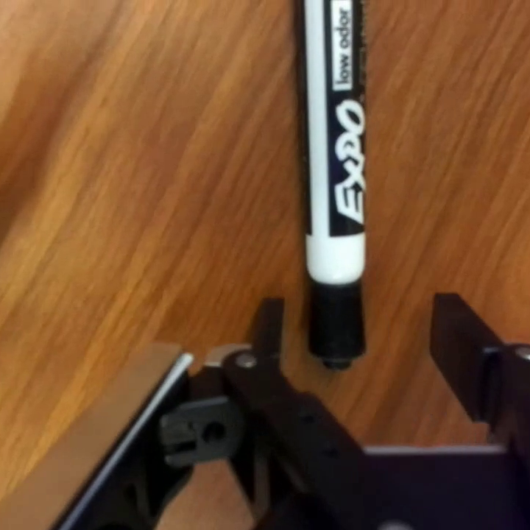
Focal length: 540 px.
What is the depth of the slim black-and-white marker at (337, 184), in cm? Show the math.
Real size ≈ 1.5 cm
Edges: (307, 184), (365, 184)
Size in pixels = 365 - 307 = 58 px
Depth = focal length * real size / size in pixels = 540 * 1.5 / 58 = 14.0 cm
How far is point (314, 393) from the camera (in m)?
0.107
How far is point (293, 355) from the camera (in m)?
0.162
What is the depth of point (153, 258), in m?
0.146
